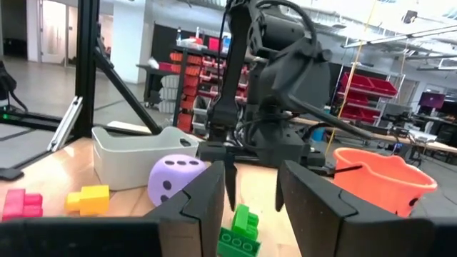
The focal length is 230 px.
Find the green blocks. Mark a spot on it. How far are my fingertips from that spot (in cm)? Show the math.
Where the fingertips would meet: pixel (251, 169), depth ≈ 10.9 cm
Green blocks: pixel (239, 228), depth ≈ 33.9 cm
Ahead = object depth - fingertip depth = 33.9 - 10.9 = 23.0 cm
Right of the fingertips ≈ 0.4 cm
Down from the fingertips ≈ 12.7 cm
Straight-line distance = sqrt(ahead^2 + right^2 + down^2) = sqrt(23.0^2 + 0.4^2 + 12.7^2) = 26.3 cm
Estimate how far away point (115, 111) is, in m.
3.590
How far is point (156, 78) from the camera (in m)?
3.634
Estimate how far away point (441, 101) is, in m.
4.233
